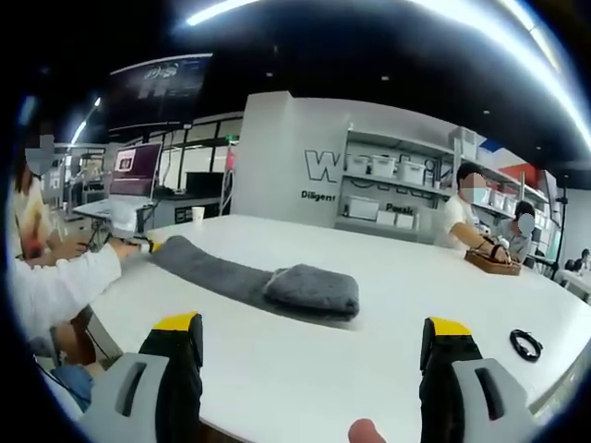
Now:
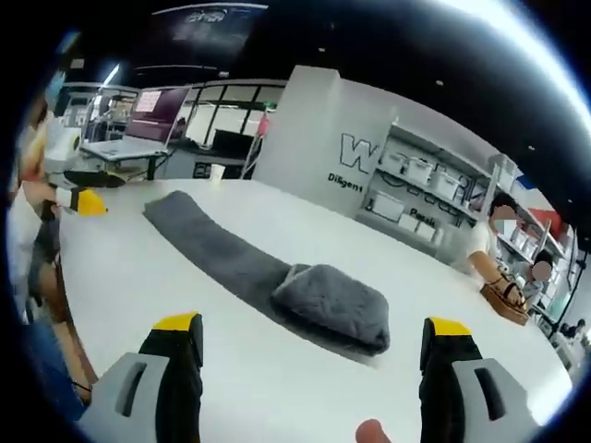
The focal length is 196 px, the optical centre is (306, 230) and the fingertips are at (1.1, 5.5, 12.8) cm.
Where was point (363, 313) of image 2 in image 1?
[333, 290]
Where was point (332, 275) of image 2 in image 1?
[305, 269]
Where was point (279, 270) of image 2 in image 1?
[266, 277]
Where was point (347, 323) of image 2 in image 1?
[321, 299]
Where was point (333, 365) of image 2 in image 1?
[317, 333]
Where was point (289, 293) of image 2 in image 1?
[274, 288]
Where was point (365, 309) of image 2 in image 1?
[334, 287]
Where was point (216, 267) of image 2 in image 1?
[218, 285]
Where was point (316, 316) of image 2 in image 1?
[296, 299]
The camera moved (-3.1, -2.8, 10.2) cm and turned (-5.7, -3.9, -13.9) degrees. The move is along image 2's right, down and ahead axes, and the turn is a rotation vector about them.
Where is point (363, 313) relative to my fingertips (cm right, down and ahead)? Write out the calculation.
Match in image 1: (333, 290)
Lens distortion: too large to triangulate
Depth by eye ≈ 24.9 cm
Right of the camera ≈ 8.0 cm
Down from the camera ≈ 11.6 cm
Offset = (right, down, depth) - fingertips = (8.0, 11.6, 24.9) - (1.1, 5.5, 12.8) = (6.9, 6.1, 12.1) cm
Would the fingertips close on that exact spot? no
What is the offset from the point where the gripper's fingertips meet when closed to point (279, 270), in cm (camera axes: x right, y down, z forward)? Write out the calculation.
Match in image 1: (266, 277)
Lens distortion: small
Without the rotation = (266, 277) rotated by (5.7, 3.9, 13.9) degrees = (273, 248)
Shift in y = 248 - 270 = -22 px
Pixels from centre = 248 - 230 = 18 px
Depth = (focal length × move down - pixels from centre × move ahead) / shift = (196 × (-2.8) - 18 × 10.2) / (-22) = (-548.8 - 183.6) / (-22) = -732.4 / (-22) = 33.3 cm
Right of the camera ≈ -4.6 cm
Down from the camera ≈ 7.0 cm
Offset = (right, down, depth) - fingertips = (-4.6, 7.0, 33.3) - (1.1, 5.5, 12.8) = (-5.7, 1.5, 20.5) cm
Would the fingertips close on that exact spot? no
